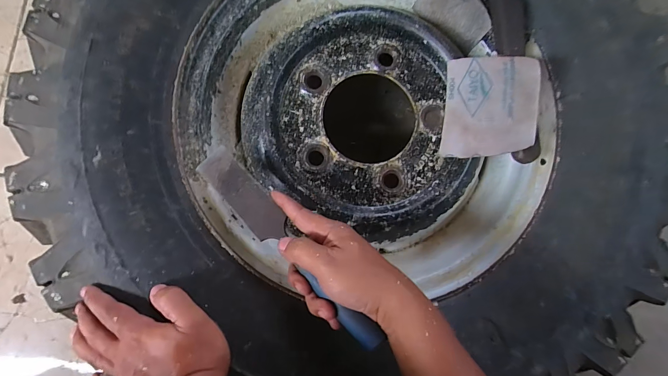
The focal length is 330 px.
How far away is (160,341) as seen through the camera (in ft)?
0.935

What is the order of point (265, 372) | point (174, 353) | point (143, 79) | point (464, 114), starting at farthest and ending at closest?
1. point (464, 114)
2. point (143, 79)
3. point (265, 372)
4. point (174, 353)

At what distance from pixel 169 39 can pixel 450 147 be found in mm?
345

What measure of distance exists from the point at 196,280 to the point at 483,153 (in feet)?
1.104

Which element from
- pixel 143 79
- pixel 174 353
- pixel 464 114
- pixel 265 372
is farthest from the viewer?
pixel 464 114

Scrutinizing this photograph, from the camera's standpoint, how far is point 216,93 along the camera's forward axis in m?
0.419

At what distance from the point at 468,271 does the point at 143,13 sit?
45.8 cm

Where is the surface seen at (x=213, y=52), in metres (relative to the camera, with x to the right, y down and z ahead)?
(-0.145, -0.162, 0.398)

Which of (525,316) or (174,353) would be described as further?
(525,316)

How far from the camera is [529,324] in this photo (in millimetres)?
339

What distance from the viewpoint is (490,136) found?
38.4 cm

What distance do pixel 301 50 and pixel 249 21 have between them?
0.264 ft

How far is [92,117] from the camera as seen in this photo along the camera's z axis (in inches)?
13.23

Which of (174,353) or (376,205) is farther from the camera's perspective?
(376,205)

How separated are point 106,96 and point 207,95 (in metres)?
0.103

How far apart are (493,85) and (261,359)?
39.0 cm

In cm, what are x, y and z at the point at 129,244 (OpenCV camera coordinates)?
(-20.1, 5.6, 32.5)

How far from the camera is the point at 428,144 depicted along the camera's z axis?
0.417 m

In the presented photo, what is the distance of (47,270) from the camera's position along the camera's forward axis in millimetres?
334

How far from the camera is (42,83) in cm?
34.8

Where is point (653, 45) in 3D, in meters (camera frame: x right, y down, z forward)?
(0.386, -0.171, 0.401)

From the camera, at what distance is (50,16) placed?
14.16 inches

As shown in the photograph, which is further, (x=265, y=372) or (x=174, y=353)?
(x=265, y=372)
